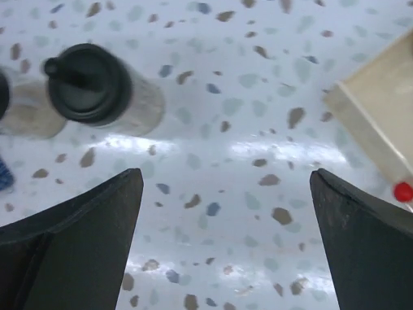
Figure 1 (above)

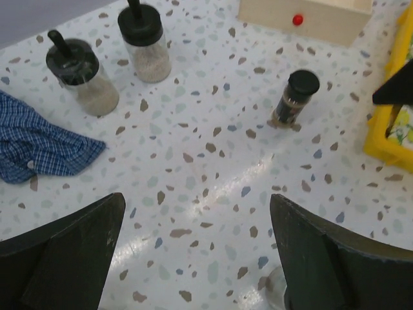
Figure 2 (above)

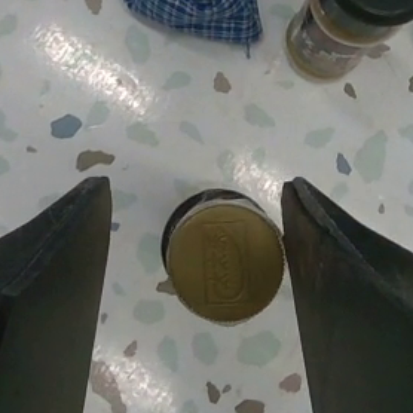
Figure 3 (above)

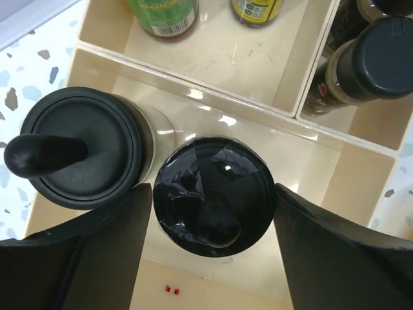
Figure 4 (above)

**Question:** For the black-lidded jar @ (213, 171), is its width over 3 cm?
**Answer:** Yes

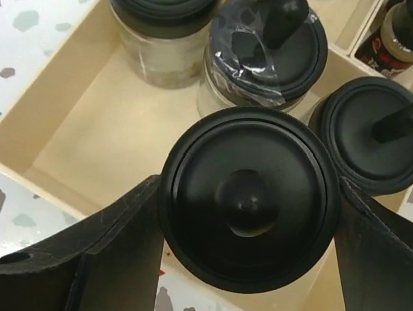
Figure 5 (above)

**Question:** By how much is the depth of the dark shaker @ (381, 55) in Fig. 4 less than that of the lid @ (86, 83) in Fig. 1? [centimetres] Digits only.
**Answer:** 11.1

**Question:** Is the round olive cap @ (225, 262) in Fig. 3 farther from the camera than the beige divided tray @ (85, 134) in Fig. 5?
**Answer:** No

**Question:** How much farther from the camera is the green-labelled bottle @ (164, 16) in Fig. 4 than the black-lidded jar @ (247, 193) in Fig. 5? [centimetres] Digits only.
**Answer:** 5.3

